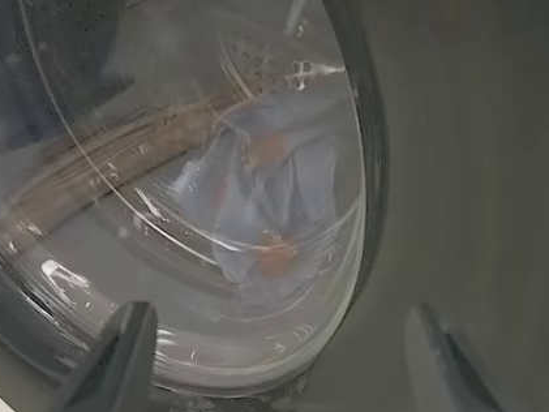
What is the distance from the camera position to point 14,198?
0.383m

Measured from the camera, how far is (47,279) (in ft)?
1.252

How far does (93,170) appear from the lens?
15.42 inches

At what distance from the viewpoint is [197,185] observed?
37.5 cm

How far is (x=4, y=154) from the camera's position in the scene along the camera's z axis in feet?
1.243
